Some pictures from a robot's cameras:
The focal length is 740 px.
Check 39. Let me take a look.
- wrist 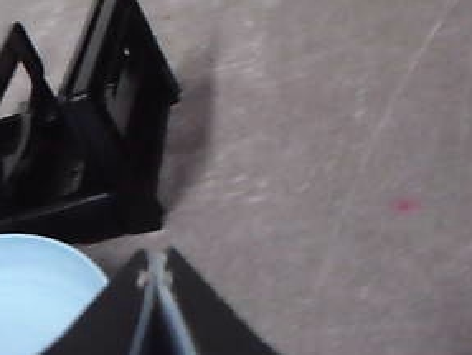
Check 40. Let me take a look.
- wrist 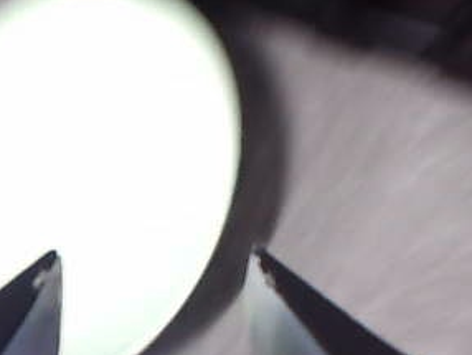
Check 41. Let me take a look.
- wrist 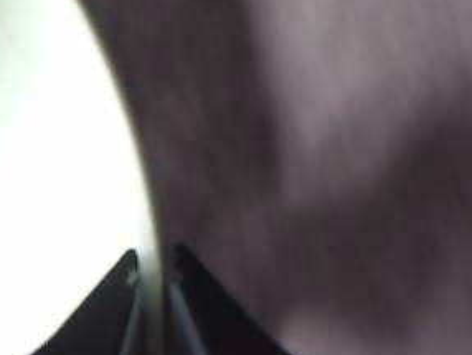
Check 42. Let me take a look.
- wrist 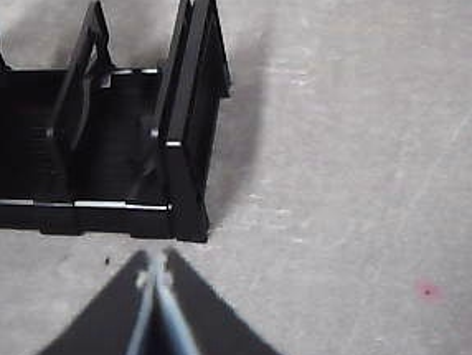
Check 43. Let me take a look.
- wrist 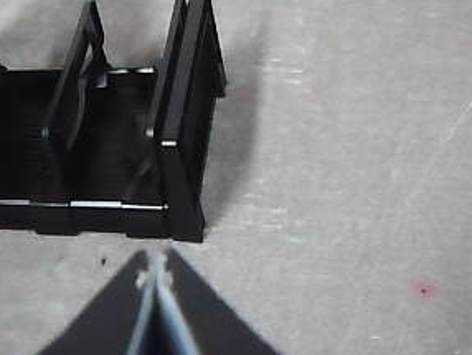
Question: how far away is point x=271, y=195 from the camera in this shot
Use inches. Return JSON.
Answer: {"value_in": 15.9}

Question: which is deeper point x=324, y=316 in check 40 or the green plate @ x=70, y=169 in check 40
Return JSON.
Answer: {"value": "green plate @ x=70, y=169 in check 40"}

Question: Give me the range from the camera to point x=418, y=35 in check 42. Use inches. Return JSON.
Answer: {"value_in": 18.3}

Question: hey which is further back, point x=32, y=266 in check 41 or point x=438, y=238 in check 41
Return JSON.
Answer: {"value": "point x=32, y=266 in check 41"}

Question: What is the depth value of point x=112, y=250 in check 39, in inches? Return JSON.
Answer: {"value_in": 13.5}

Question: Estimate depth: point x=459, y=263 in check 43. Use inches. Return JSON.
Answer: {"value_in": 14.4}

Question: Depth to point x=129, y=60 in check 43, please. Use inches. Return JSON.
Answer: {"value_in": 19.1}

